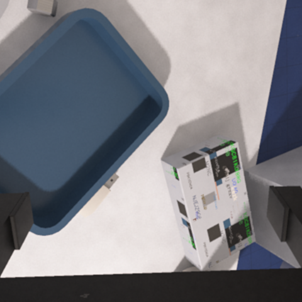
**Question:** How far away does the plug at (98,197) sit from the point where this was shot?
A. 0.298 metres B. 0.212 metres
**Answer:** A. 0.298 metres

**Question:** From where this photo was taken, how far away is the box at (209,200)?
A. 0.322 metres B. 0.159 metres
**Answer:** A. 0.322 metres

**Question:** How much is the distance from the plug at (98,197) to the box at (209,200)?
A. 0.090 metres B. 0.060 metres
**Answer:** A. 0.090 metres

